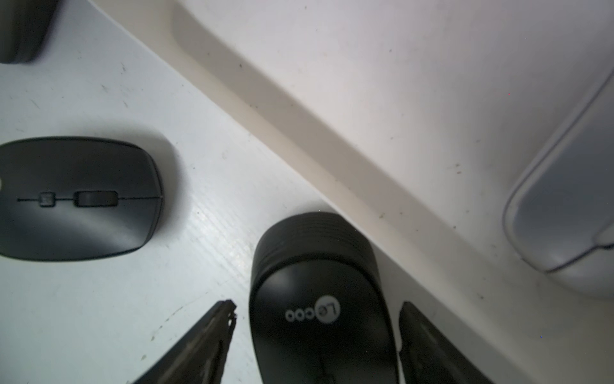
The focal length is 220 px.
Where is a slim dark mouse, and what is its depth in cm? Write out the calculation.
Pixel: (82, 199)
Opposite edges: (81, 137), (81, 259)
Size in pixels = 259 - 137 = 122 px
True size: about 5.3 cm
Distance = focal length * true size / size in pixels = 220 * 5.3 / 122 = 9.6 cm
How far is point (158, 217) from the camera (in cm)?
10.9
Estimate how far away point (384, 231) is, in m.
0.104
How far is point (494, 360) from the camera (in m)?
0.098
